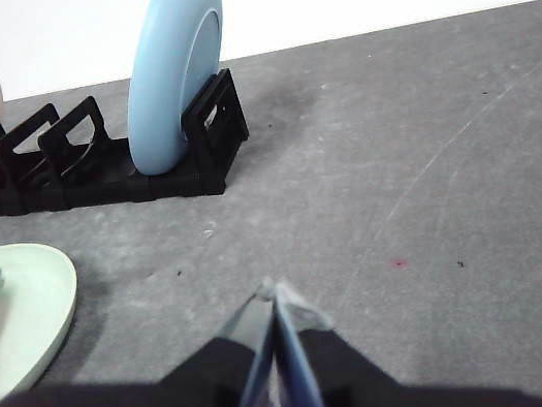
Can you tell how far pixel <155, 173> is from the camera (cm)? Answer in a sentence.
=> The range from the camera to pixel <155, 173> is 42.1 cm.
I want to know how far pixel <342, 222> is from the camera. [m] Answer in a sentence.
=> Pixel <342, 222> has a depth from the camera of 0.349 m.
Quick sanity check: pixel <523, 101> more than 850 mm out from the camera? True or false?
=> false
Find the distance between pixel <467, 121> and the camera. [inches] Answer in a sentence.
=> The camera is separated from pixel <467, 121> by 16.7 in.
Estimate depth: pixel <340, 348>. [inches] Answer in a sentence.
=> From the viewpoint of this photo, pixel <340, 348> is 3.6 in away.
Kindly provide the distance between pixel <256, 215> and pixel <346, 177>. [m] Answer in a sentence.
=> distance from pixel <256, 215> to pixel <346, 177> is roughly 0.085 m
